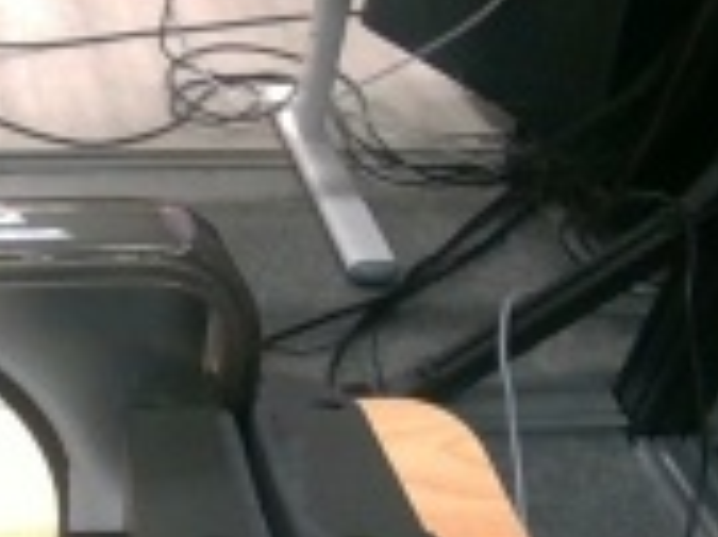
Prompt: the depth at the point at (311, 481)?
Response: 9.0 cm.

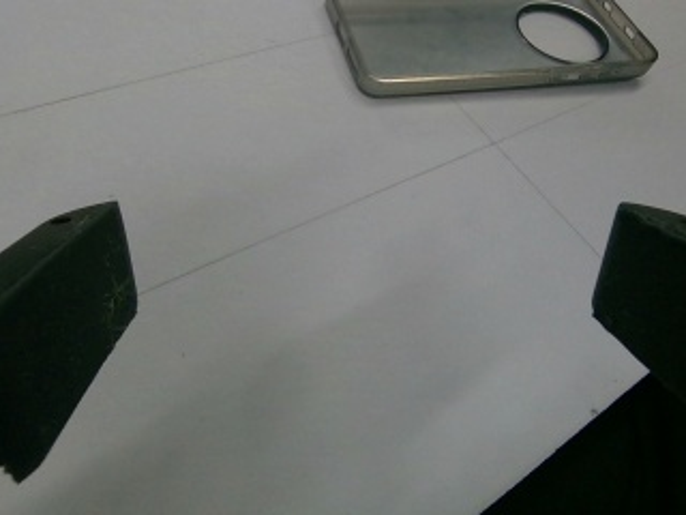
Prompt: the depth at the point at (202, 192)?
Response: 16.9 cm.

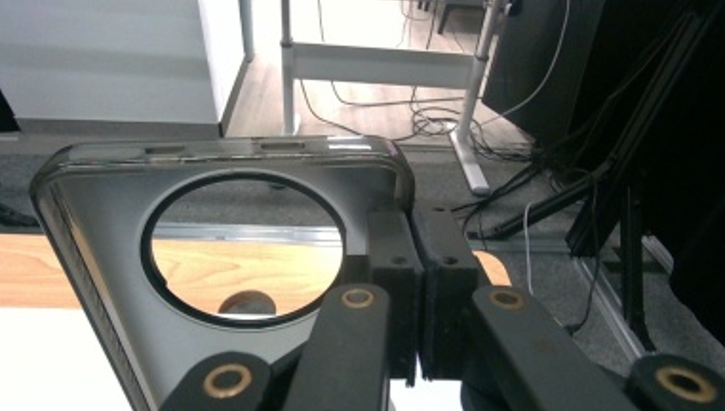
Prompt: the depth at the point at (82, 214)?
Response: 10.3 cm.

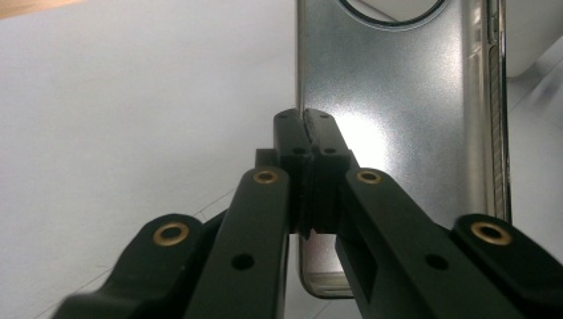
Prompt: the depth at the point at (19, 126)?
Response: 21.1 cm.

